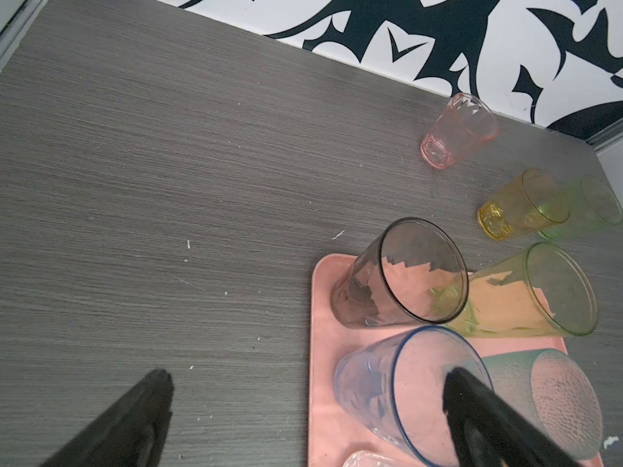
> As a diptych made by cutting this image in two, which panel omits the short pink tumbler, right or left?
Left.
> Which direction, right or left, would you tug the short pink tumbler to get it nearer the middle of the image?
Left.
